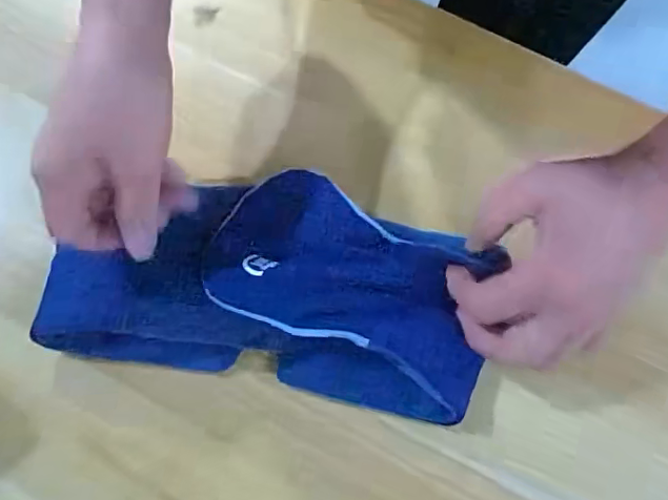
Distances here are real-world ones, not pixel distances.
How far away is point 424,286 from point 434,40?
0.193m

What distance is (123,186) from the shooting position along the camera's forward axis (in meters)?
0.310

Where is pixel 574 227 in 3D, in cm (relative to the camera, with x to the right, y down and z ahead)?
(13.1, -1.2, 32.5)

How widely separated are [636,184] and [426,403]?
0.174m

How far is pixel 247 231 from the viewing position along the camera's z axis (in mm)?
384

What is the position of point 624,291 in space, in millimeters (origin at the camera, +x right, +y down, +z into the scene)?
(162, 23, 333)

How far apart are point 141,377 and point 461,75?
1.015 ft

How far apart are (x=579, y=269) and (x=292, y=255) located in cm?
17.2

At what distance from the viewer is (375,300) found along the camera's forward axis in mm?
385

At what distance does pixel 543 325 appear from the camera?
0.338 metres

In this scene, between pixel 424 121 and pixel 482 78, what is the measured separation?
0.054 meters

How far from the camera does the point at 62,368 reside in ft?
1.215

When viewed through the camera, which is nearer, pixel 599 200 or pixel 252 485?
pixel 599 200

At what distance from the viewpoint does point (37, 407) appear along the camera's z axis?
360 mm

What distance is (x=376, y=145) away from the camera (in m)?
0.431

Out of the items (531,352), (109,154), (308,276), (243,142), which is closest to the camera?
(109,154)

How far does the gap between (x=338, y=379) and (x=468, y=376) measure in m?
0.081

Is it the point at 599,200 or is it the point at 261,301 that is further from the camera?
the point at 261,301

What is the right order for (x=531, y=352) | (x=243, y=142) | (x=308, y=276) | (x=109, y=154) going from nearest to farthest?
(x=109, y=154) < (x=531, y=352) < (x=308, y=276) < (x=243, y=142)

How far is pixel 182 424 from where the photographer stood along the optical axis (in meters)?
0.373

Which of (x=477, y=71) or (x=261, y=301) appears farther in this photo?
(x=477, y=71)

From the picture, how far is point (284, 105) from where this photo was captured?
437 millimetres

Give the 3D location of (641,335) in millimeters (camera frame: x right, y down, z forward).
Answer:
(200, 56, 389)
